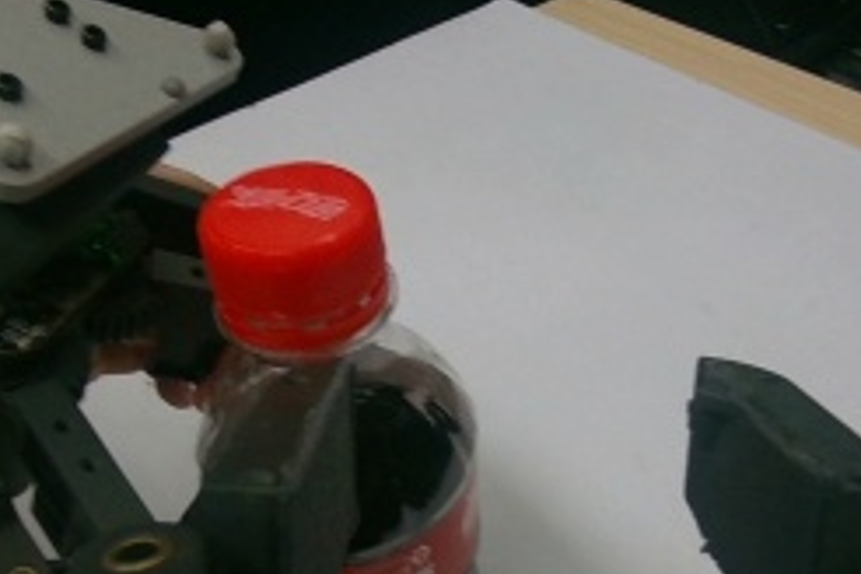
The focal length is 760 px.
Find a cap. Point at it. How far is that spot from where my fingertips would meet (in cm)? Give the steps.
Where the fingertips would meet: at (517, 414), depth ≈ 11.2 cm
Cap: at (295, 257), depth ≈ 12.2 cm
Ahead = object depth − fingertip depth = 12.2 − 11.2 = 1.0 cm
Right of the fingertips ≈ -3.5 cm
Down from the fingertips ≈ -2.5 cm
Total distance = √(ahead² + right² + down²) = √(1.0² + (-3.5)² + (-2.5)²) = 4.4 cm
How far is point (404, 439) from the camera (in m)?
0.15
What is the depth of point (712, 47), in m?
0.58
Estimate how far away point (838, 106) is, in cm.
52.5
